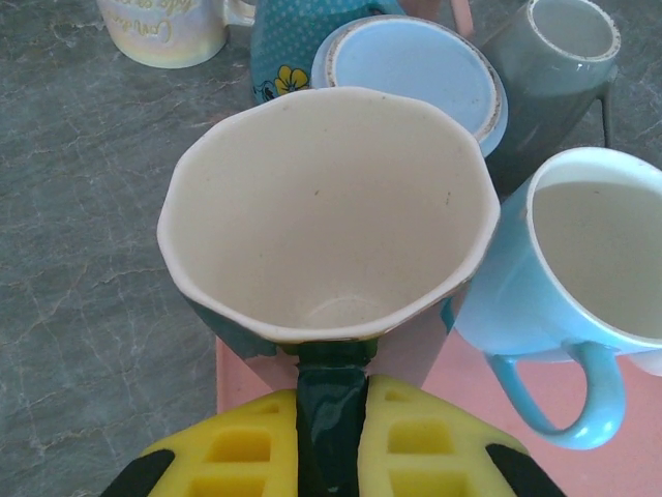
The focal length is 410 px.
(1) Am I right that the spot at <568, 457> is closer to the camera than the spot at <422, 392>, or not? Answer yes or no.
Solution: No
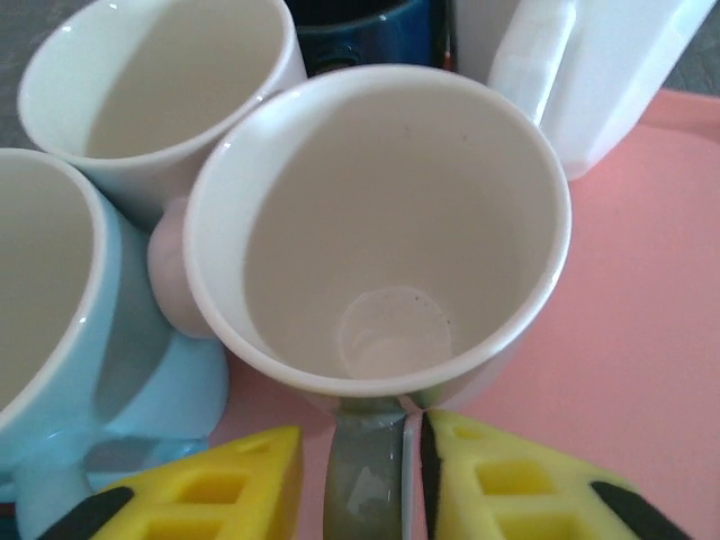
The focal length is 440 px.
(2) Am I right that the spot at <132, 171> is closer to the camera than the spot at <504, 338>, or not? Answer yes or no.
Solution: No
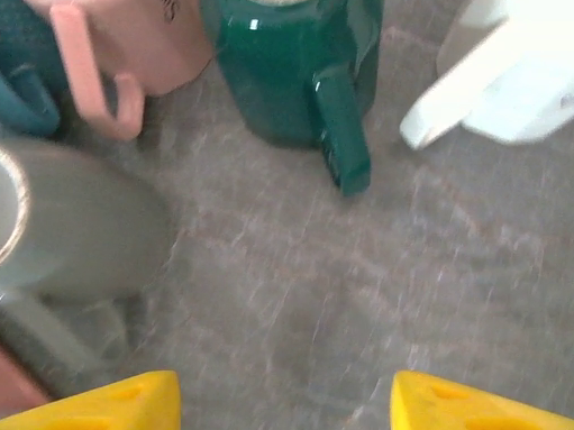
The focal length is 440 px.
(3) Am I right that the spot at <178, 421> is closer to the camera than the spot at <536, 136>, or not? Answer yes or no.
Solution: Yes
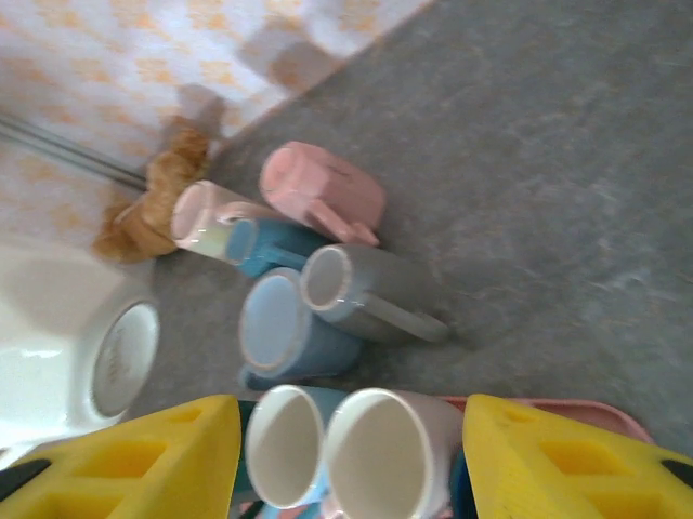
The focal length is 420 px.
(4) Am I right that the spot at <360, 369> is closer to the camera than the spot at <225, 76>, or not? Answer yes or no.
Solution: Yes
